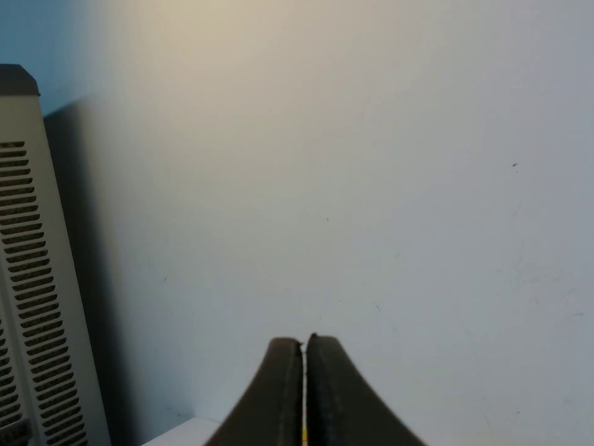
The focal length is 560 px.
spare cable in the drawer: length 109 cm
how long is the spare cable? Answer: 109 cm
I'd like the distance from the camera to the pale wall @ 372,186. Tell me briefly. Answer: About 655 millimetres from the camera.
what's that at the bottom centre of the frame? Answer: It's a pair of dark, out-of-focus gripper fingers, close together.
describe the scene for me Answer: A mostly bare, pale wall with a few small marks fills the view, with a bluish tint at the upper left. A beige slotted unit with a dark top stands along the left side. Dark, blurry gripper fingers poke in at the bottom, with a bit of something yellow behind them.
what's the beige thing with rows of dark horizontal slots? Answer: a slatted vent or heater-like unit
